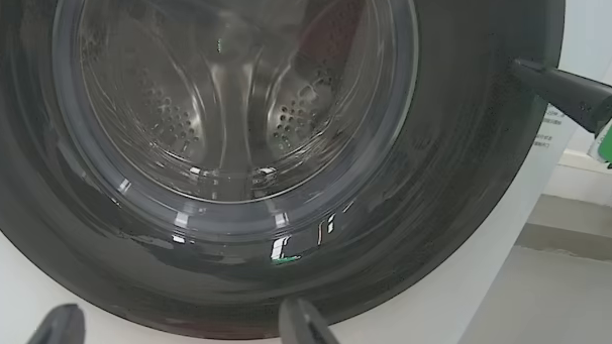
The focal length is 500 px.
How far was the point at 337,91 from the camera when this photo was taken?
0.446 m

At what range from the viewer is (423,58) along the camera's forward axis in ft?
1.334

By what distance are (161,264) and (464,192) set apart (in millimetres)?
268

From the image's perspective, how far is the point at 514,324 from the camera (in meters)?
1.033

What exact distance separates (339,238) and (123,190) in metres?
0.210

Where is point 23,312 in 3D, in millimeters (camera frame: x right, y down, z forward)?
(-300, 151, 469)

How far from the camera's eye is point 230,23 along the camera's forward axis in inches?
16.57

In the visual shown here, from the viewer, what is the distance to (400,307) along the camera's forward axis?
0.518 m

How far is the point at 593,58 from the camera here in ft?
1.443

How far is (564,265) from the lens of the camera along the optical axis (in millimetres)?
1343

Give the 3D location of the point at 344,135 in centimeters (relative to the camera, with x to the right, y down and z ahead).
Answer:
(3.4, -3.0, 45.9)

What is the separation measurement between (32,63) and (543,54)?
14.82 inches

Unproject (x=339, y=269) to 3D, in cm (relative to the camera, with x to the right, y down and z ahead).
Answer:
(3.1, 9.0, 45.3)

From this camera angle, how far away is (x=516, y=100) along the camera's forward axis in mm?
404

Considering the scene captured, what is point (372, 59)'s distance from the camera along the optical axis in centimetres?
42.5

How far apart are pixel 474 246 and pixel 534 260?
3.064ft

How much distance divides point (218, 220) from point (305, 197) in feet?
0.295

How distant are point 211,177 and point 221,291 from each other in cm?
11.4
